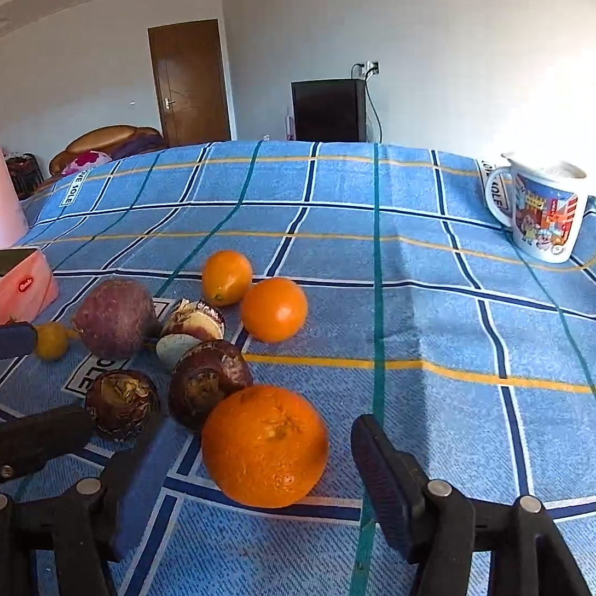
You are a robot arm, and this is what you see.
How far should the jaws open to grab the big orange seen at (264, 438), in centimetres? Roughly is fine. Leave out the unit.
5
